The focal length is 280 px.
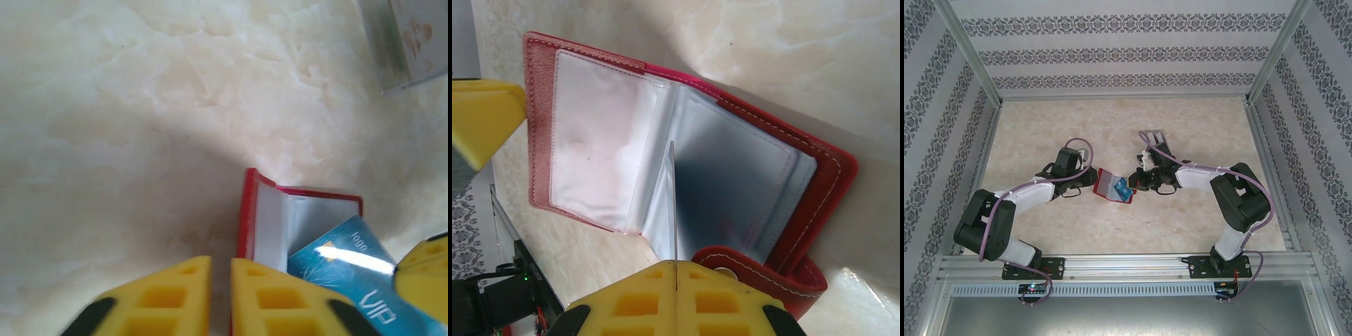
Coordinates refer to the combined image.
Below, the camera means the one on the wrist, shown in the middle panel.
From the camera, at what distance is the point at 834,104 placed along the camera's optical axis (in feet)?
0.287

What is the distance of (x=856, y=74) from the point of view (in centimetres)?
8.2

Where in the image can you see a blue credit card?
(672, 203)

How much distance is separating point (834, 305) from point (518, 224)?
48.9 cm

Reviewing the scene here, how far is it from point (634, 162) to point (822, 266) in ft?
0.324

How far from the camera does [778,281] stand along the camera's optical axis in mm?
86

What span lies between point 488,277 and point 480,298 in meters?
0.032

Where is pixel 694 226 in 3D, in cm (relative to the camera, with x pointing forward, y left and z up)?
(12.9, -0.8, -2.6)

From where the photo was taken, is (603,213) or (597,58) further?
(603,213)

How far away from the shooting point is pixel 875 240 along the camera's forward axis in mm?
85

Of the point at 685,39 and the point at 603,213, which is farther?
the point at 603,213

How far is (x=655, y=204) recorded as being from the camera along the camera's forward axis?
0.156 m

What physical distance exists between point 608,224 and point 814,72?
0.450 ft

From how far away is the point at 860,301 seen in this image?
91 millimetres

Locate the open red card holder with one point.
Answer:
[816, 182]

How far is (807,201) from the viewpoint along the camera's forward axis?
9.0cm

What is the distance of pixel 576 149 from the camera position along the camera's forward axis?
0.495ft

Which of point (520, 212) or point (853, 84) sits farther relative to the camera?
point (520, 212)

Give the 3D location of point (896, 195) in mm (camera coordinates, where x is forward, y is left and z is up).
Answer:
(79, -64, -7)
